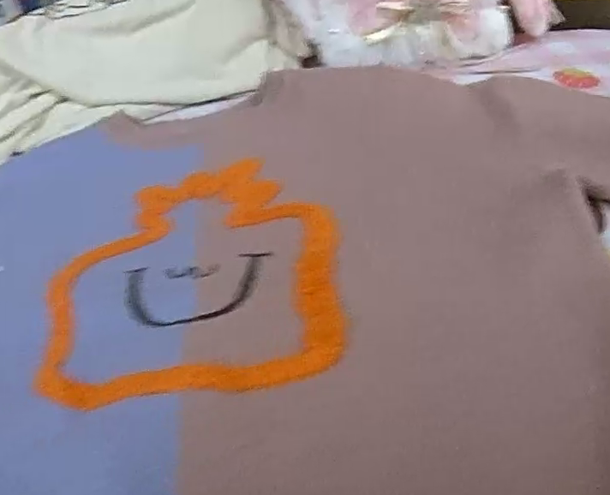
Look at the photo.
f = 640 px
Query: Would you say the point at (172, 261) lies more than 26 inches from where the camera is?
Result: no
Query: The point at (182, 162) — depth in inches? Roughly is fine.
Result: 16
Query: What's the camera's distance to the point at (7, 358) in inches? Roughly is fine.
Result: 11
